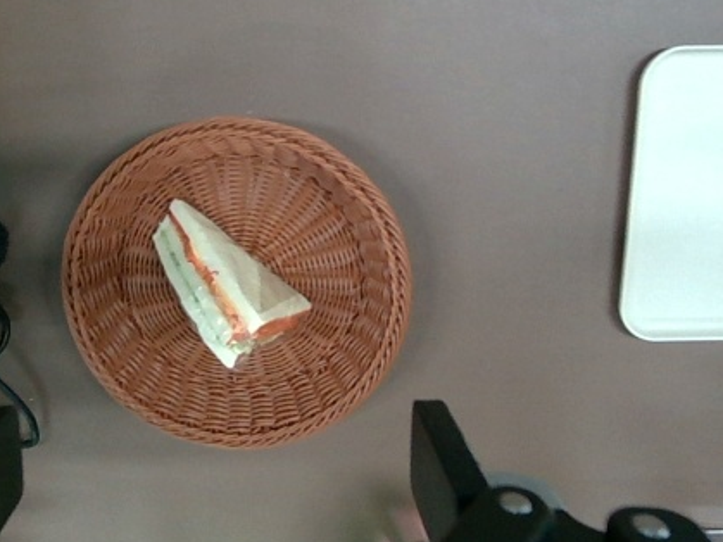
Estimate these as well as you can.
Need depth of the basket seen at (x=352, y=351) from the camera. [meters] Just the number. 0.596
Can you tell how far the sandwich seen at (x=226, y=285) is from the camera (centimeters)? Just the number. 51.1
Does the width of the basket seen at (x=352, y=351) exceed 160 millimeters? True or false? True
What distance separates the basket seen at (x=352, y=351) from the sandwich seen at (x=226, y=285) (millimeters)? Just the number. 151
